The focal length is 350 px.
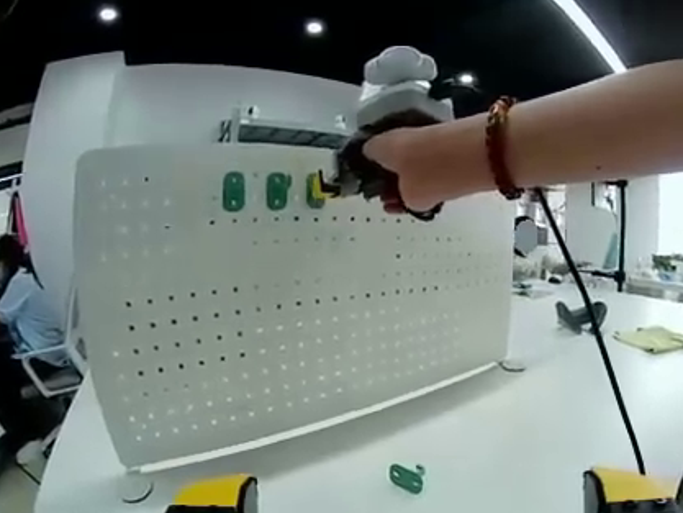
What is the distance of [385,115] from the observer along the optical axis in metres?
0.27

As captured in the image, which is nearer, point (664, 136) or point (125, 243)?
point (664, 136)

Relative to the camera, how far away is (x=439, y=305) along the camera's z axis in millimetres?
542

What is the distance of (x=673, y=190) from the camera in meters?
3.55

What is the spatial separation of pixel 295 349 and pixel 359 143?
0.860ft

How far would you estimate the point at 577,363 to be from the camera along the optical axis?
597 mm

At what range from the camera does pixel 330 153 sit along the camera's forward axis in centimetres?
43.4

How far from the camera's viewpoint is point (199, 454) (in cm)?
36.0

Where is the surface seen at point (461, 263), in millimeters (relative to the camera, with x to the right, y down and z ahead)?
(200, 8, 561)

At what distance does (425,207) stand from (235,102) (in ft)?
9.62

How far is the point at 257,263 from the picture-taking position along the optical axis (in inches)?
15.75

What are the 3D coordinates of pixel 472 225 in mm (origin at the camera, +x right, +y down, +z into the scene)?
(223, -58, 569)

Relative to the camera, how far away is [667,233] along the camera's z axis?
3.61m

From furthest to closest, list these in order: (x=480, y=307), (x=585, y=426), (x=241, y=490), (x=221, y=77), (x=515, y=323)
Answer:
(x=221, y=77) > (x=515, y=323) > (x=480, y=307) > (x=585, y=426) > (x=241, y=490)

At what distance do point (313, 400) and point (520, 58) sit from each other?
3.85 metres

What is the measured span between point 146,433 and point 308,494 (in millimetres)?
209

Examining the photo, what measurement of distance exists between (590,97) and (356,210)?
1.125ft

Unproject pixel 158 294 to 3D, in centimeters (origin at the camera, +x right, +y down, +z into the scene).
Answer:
(-20.5, 3.2, 34.4)

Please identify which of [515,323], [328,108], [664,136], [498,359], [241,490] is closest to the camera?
[241,490]

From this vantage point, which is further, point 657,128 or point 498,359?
point 498,359

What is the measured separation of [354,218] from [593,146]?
33.8 centimetres

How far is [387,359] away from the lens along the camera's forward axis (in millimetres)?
495

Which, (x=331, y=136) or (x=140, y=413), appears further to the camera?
(x=331, y=136)
